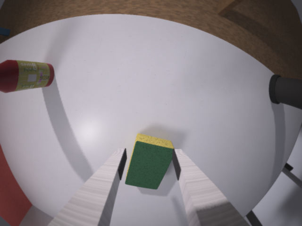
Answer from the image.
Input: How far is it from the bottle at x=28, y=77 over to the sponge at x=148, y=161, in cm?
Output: approx. 26.0 cm
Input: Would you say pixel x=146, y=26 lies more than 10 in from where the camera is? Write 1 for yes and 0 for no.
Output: 0
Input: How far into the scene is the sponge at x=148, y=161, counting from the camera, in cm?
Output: approx. 19.6 cm
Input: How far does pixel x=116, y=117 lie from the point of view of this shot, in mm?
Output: approx. 213 mm
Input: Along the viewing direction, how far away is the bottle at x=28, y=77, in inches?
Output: approx. 4.5 in
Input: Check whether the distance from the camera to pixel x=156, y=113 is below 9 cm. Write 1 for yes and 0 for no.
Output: 0
